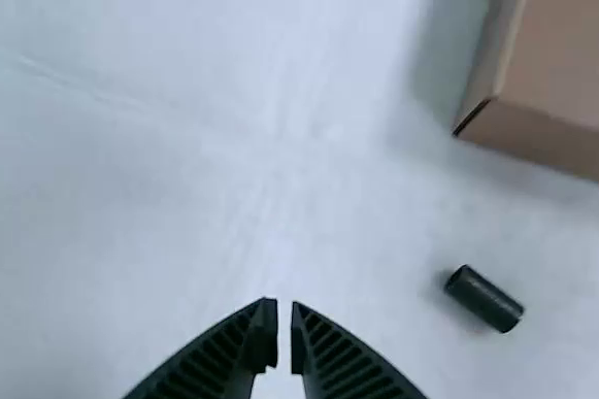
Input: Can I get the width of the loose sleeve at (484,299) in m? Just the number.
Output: 0.017
